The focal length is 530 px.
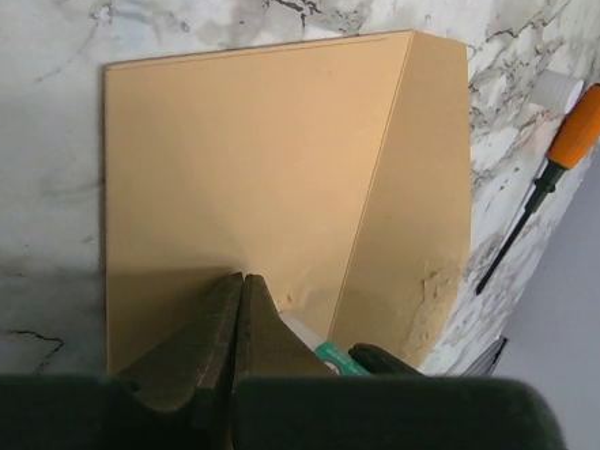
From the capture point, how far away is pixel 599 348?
0.733 m

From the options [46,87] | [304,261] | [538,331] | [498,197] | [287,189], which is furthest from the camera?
[538,331]

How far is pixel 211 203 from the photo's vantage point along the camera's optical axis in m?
0.127

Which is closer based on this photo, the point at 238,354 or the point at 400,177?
the point at 238,354

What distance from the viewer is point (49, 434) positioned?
0.031 m

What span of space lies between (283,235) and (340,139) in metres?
0.034

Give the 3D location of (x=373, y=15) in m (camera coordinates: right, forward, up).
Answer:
(0.020, 0.147, 0.058)

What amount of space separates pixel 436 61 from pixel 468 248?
0.073 m

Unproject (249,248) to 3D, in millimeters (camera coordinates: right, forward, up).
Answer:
(-14, 150, -6)

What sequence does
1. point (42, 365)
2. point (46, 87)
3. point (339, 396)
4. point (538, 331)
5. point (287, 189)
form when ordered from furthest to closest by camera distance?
point (538, 331)
point (287, 189)
point (42, 365)
point (46, 87)
point (339, 396)

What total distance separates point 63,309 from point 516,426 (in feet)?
0.317

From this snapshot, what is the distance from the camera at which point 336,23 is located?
0.445ft

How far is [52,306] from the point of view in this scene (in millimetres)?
104

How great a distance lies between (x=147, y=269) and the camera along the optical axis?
0.120 m

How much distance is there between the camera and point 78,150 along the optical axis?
0.303 feet

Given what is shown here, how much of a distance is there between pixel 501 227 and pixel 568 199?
0.296 m

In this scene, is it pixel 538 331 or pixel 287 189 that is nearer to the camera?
pixel 287 189

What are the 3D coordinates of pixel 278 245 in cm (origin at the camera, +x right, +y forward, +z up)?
(-0.7, 16.2, -0.6)

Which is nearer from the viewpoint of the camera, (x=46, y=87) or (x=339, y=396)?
(x=339, y=396)

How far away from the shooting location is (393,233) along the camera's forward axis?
8.02 inches

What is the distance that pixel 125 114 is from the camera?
0.096 metres

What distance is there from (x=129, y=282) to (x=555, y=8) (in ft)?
0.853

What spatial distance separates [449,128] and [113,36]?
0.129 metres
